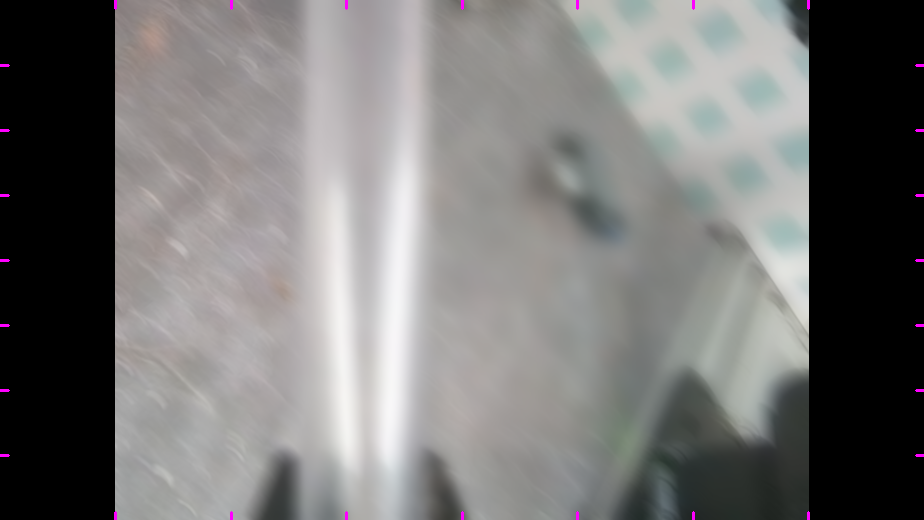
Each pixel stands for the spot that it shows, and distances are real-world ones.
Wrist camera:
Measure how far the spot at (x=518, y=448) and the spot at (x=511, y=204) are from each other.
14.5 centimetres

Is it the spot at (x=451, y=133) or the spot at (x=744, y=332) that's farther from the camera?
the spot at (x=744, y=332)

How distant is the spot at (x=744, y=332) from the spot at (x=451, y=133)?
32.6 centimetres

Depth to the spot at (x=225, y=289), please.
29.4 centimetres

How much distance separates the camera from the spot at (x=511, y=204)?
46.6 centimetres

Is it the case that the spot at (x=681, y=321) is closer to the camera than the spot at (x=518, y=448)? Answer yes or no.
no

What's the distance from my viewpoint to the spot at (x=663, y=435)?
47.9 centimetres

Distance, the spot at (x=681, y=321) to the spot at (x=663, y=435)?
11.5 centimetres

